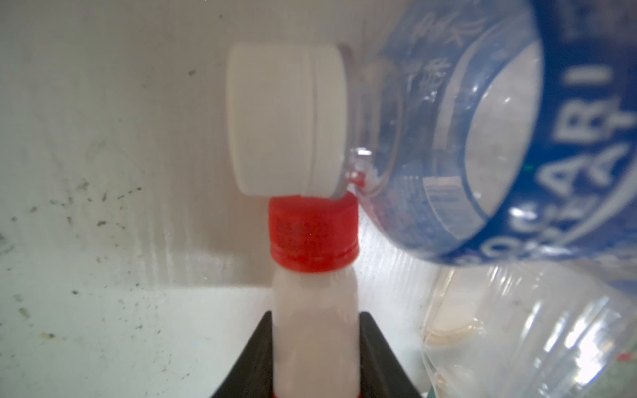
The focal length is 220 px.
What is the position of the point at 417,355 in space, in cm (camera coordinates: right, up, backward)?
(6.7, -9.9, -15.0)

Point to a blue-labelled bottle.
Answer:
(483, 130)

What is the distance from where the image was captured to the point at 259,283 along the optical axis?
4.12 inches

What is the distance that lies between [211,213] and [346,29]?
0.078 m

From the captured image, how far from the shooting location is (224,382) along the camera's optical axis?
2.38 inches

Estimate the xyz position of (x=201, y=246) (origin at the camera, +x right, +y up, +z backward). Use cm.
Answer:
(-4.8, -1.9, -9.2)

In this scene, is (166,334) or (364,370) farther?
(166,334)

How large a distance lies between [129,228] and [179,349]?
6.5 centimetres

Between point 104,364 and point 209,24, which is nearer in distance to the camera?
point 209,24

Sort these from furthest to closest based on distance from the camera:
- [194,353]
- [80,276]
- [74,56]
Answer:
[194,353]
[80,276]
[74,56]

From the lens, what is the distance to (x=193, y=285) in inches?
3.86

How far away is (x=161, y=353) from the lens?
0.355 feet

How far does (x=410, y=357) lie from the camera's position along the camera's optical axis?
15.0 centimetres

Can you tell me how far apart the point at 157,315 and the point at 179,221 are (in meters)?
0.047

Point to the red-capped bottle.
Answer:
[314,233]

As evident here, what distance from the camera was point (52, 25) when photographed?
59 millimetres

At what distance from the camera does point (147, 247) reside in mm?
88

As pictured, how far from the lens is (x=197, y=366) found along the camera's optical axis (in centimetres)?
11.6
